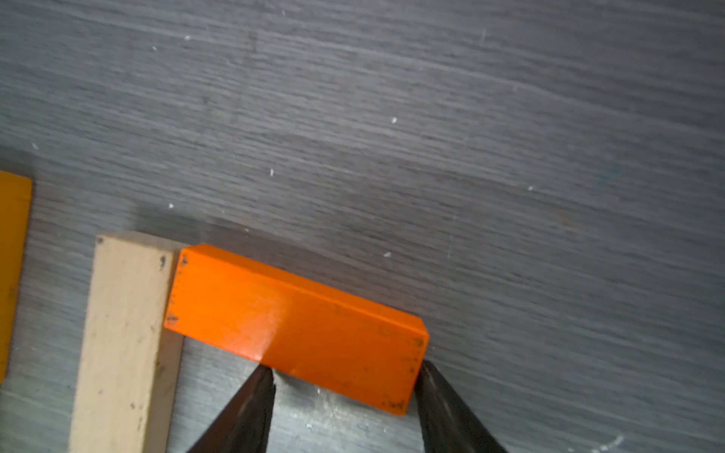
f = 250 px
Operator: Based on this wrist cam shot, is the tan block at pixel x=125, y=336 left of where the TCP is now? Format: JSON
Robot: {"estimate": true}
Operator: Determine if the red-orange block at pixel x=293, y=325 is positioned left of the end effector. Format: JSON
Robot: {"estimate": true}
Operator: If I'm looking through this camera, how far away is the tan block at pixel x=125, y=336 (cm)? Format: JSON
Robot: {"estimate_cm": 9.3}
